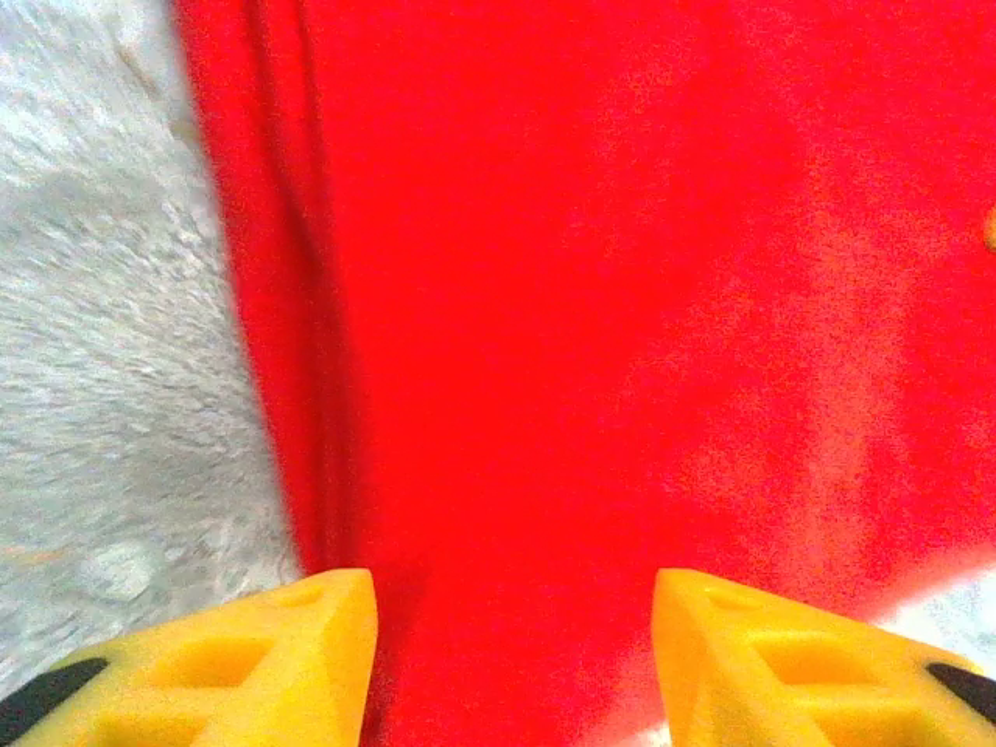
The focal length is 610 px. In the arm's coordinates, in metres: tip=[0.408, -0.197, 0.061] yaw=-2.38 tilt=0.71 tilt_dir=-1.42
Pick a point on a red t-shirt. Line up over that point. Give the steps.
Red t-shirt: at (624, 313)
Where the gripper would land: (429, 560)
Offset right in the picture ~ 0.049 m
Offset up in the picture ~ 0.057 m
Picture right, in the arm's axes = (cos(yaw), sin(yaw)) = (cos(-2.38), sin(-2.38)) = (-0.724, -0.690)
Picture up, in the arm's axes = (-sin(yaw), cos(yaw)) = (0.690, -0.724)
Move = offset right * picture right + offset up * picture up = 0.049 * (-0.724, -0.690) + 0.057 * (0.690, -0.724) = (0.004, -0.075) m
New position = tip + move = (0.408, -0.197) + (0.004, -0.075) = (0.412, -0.272) m
Distance to move = sqrt(0.004**2 + (-0.075)**2) = 0.075 m
Lined up already (within 0.02 m)? 0.075 >= 0.02, so no
